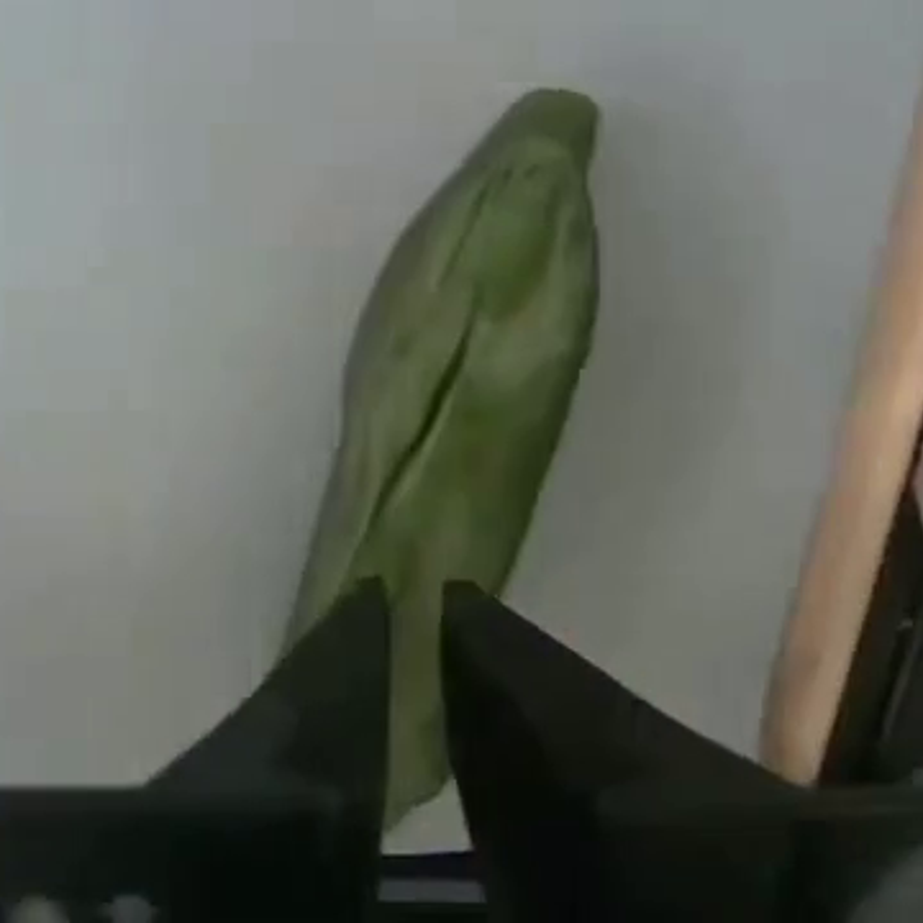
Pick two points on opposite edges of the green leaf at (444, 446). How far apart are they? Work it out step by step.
Real size ≈ 3.6 cm
Opposite edges: (342, 413), (544, 480)
Size in the image = √((544 − 342)² + (480 − 413)²) = 213 px
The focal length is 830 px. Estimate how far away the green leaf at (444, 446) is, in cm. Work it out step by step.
Depth = focal length × real size / size in the image = 830 × 3.6 / 213 = 14.0 cm
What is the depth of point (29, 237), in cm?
14.5
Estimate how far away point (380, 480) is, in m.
0.14
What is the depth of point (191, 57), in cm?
13.5
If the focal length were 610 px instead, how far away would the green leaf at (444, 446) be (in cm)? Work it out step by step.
Depth = focal length × real size / size in the image = 610 × 3.6 / 213 = 10.3 cm
